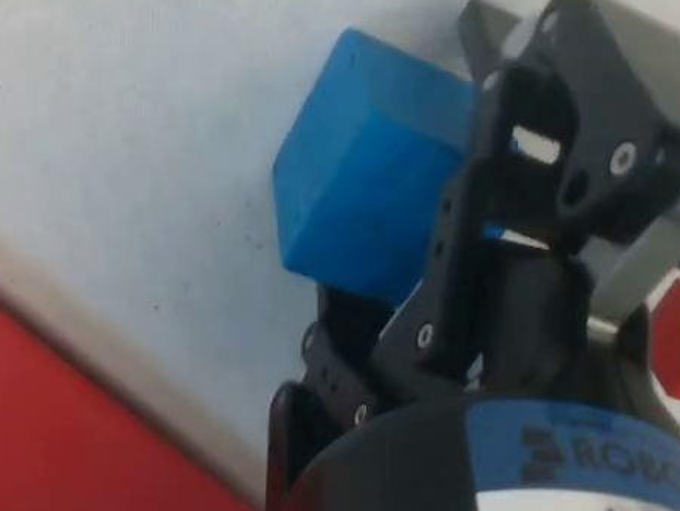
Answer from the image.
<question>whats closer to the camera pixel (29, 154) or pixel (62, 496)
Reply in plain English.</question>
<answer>It looks like pixel (29, 154) is nearer.</answer>
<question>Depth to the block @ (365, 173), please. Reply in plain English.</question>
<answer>Approximately 214 mm.</answer>
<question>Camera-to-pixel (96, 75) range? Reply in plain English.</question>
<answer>244 mm or so.</answer>
